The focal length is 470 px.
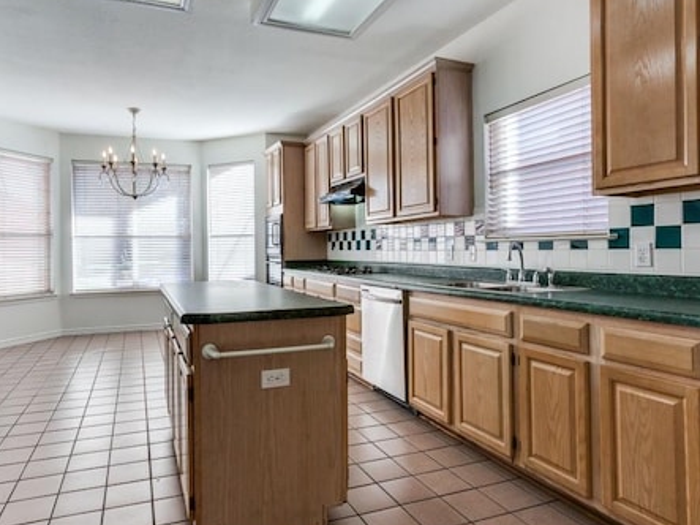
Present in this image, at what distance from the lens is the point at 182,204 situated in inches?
252

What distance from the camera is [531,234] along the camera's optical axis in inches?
119

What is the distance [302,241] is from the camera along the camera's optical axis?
5.74 metres

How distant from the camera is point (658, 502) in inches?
70.9

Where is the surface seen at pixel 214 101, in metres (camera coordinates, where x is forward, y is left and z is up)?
(4.75, 1.45, 1.70)

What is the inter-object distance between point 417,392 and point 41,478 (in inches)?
85.8

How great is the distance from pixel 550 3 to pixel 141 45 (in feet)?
9.11

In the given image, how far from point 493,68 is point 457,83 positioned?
254 millimetres

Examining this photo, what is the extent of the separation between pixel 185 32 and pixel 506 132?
7.69 ft

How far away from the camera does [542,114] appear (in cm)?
299

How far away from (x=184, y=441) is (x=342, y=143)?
3536 millimetres

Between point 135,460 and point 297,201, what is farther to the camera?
point 297,201

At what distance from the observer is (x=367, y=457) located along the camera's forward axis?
2625mm

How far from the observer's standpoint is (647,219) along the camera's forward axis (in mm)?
2435

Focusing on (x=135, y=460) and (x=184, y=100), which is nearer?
(x=135, y=460)

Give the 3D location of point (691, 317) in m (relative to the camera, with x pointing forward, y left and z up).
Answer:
(1.66, -1.10, -0.17)

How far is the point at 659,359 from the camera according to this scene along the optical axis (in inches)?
69.3

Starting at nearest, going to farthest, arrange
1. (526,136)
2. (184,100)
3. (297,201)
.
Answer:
(526,136), (184,100), (297,201)

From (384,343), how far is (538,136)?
168 cm

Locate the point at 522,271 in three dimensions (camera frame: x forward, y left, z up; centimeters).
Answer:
(298, -103, -5)

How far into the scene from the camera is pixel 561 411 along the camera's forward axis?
2.14m

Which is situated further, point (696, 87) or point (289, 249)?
point (289, 249)

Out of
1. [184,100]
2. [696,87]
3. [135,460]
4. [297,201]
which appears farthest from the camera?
[297,201]
